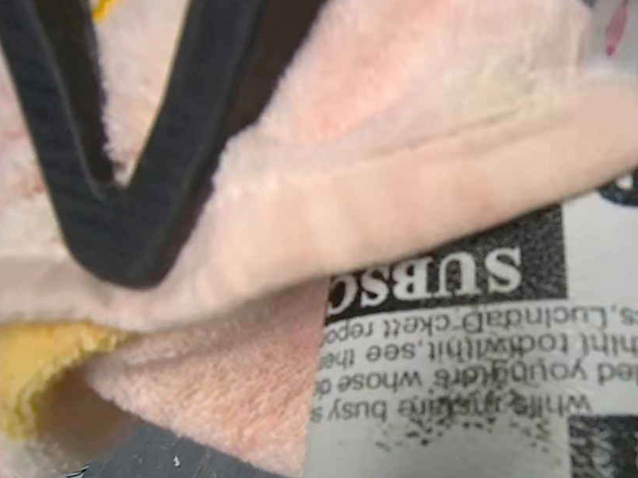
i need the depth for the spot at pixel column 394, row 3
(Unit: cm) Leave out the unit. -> 9
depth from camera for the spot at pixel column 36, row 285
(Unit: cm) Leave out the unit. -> 11
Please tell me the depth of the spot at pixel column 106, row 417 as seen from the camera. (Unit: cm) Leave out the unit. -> 13
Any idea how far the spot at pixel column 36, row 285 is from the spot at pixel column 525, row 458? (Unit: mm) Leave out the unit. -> 86
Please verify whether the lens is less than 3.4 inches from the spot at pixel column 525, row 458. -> Yes.
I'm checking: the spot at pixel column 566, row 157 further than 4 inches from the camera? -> No.
